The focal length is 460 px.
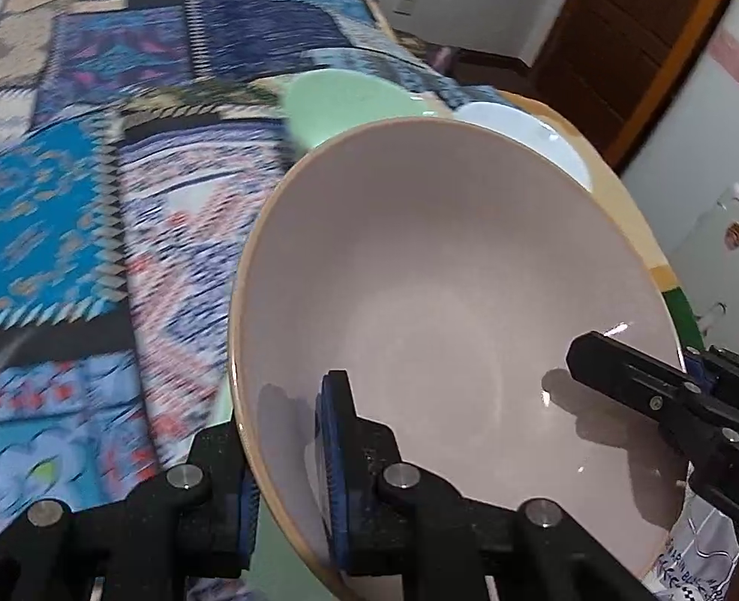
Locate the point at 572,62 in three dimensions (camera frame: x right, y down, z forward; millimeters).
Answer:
(1037, -1116, 1880)

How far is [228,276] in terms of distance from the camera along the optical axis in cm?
25.3

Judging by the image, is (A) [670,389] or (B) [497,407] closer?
(A) [670,389]

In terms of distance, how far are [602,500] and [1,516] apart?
255 mm

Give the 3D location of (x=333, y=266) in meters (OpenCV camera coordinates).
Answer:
(-0.010, -0.010, 0.134)

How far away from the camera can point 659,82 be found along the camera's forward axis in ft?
3.418

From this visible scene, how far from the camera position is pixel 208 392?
21.8 centimetres

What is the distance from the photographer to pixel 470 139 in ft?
0.486

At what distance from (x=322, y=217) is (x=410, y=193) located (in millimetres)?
37

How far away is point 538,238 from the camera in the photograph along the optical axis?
0.554 feet

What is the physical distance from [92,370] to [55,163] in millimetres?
174

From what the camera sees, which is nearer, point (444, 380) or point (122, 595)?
point (122, 595)

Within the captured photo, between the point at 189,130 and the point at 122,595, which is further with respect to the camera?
the point at 189,130

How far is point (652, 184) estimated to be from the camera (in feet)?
3.923

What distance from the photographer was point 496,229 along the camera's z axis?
167 millimetres

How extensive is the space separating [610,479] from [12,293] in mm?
309

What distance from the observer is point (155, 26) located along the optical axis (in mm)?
518

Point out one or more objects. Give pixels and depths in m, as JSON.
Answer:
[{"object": "blue patchwork cloth", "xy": [12, 207], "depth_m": 0.240}, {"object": "large pink plate", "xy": [455, 297], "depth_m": 0.167}]
